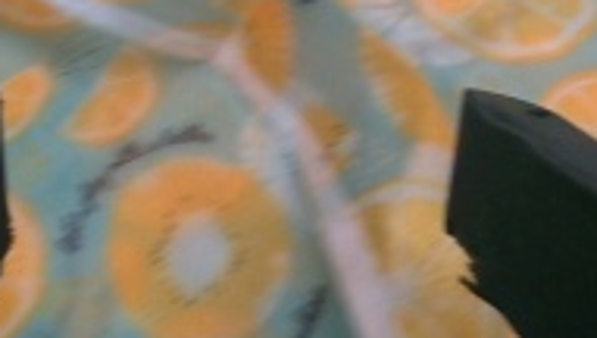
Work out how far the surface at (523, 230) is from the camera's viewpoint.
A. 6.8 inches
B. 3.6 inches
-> B
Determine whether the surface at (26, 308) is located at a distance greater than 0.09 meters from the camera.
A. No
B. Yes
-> B
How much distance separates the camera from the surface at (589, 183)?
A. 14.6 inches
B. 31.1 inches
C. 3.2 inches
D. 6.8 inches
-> C
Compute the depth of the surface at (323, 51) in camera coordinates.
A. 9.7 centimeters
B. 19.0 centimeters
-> B
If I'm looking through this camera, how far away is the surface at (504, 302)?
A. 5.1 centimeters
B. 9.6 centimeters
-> B
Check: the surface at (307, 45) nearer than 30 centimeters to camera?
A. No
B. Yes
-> B
